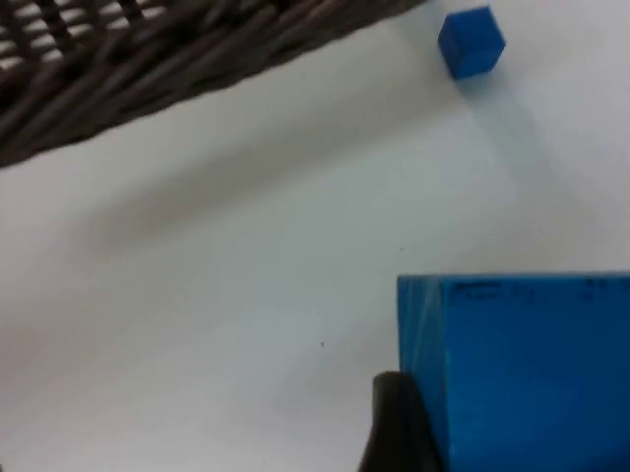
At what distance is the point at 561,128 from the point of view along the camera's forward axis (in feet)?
1.334

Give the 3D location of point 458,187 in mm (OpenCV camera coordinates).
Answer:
(93, -43, 388)

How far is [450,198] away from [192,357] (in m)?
0.188

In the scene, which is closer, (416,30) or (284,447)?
(284,447)

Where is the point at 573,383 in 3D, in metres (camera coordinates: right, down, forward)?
(0.036, 0.018, 0.084)

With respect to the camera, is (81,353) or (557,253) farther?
(557,253)

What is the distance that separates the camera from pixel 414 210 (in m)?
0.381

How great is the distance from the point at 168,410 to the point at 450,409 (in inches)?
10.99

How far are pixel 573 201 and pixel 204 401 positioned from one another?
0.263 metres

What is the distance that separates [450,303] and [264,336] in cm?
27.3

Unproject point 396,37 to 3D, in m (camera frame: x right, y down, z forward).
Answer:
(0.057, -0.149, 0.417)

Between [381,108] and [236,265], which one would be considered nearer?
[236,265]

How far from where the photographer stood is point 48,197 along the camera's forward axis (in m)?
0.366

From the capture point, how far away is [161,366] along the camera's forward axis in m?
0.342

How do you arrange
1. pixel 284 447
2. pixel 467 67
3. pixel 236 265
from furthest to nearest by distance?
1. pixel 467 67
2. pixel 236 265
3. pixel 284 447

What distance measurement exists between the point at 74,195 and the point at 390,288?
0.200m

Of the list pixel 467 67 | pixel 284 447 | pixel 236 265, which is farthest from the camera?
pixel 467 67

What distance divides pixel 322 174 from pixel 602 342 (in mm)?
308

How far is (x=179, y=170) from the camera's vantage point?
377 millimetres

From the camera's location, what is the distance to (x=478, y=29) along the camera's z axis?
386 mm

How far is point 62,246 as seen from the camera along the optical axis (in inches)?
14.09

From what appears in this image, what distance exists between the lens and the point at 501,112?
0.406m

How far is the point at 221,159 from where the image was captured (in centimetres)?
38.1
